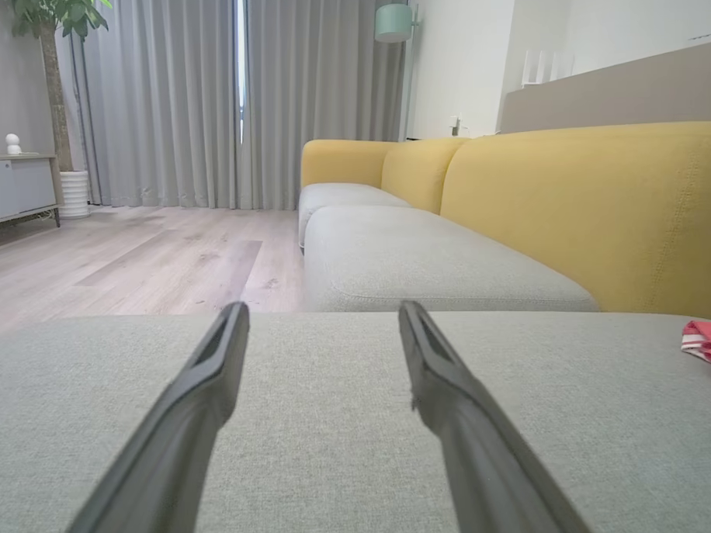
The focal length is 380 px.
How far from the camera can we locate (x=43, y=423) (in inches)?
10.14

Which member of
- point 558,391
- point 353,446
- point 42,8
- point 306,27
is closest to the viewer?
point 353,446

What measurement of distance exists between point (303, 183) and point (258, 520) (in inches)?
110.94

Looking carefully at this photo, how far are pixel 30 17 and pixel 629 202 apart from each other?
3.532m

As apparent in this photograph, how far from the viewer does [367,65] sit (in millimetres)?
3457

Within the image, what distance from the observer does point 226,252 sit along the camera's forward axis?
6.878 ft

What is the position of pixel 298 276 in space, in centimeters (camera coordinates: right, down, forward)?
(-27.3, 4.8, 179.0)

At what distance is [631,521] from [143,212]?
353.5cm

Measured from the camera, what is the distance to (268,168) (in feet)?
11.678

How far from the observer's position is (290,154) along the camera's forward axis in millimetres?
3555

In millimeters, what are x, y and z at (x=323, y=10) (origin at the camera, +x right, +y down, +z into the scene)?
(-279, -2192, 3280)

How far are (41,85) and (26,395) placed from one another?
3481 millimetres

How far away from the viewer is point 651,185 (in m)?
0.740

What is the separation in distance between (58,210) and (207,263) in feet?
5.359

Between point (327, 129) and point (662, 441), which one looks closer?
point (662, 441)

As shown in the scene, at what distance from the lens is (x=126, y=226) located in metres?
2.555

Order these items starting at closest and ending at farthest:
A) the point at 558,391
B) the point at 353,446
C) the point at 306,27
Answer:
the point at 353,446, the point at 558,391, the point at 306,27

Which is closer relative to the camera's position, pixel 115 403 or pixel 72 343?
pixel 115 403

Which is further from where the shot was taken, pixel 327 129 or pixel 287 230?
pixel 327 129

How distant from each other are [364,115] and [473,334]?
3.449 m

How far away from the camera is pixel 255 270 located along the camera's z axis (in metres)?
1.834

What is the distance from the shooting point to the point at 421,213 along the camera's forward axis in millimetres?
1497

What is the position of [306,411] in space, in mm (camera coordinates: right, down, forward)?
(-39, 115, 293)
